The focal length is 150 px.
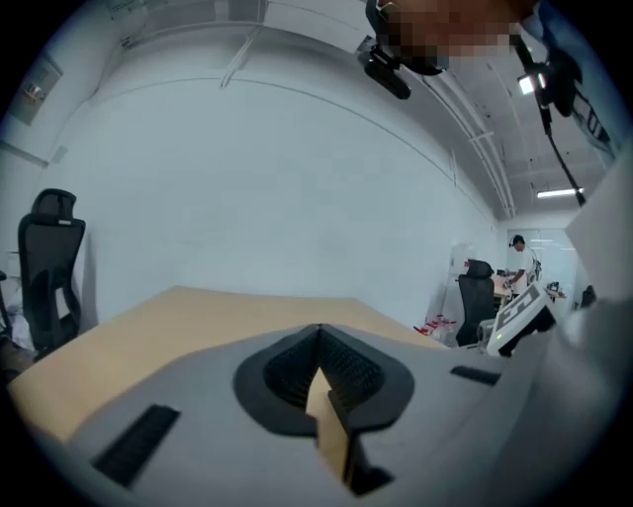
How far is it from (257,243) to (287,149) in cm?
49.8

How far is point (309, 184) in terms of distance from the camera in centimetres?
71.7

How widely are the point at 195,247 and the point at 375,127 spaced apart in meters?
1.339

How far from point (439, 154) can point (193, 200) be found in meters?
2.167

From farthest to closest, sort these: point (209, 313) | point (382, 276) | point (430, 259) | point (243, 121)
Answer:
point (430, 259) → point (382, 276) → point (243, 121) → point (209, 313)

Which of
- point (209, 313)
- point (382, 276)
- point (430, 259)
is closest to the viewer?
point (209, 313)

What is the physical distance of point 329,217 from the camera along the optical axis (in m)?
0.762

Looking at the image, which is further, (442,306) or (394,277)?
(442,306)

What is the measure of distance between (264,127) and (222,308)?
33.81 inches

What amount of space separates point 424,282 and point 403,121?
145.1 cm

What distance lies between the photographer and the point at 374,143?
0.859m

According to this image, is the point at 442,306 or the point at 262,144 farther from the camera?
the point at 442,306

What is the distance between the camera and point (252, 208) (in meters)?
0.633

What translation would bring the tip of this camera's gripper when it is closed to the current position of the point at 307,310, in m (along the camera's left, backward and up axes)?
(0.048, -0.467, -0.188)

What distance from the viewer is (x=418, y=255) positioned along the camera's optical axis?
1.038 m

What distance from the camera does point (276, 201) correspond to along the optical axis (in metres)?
0.668

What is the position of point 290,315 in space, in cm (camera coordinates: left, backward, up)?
(9.7, -51.5, -23.6)

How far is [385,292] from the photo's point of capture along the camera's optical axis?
3.013ft

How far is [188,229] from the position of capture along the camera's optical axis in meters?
0.535

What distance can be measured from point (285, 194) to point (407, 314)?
47.77 inches

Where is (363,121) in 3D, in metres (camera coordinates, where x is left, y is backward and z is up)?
(-0.325, -0.828, 0.905)

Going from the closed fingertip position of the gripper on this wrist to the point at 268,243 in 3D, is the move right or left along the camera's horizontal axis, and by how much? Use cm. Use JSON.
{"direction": "left", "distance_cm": 22.9}

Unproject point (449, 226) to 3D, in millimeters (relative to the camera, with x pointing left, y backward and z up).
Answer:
(-1358, -1229, 250)

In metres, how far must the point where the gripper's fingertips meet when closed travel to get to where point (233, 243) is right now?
0.631

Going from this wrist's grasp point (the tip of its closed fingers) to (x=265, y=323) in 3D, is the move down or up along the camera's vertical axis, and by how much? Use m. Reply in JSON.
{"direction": "down", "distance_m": 0.172}

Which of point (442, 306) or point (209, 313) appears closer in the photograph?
point (209, 313)

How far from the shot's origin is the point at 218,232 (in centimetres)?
58.4
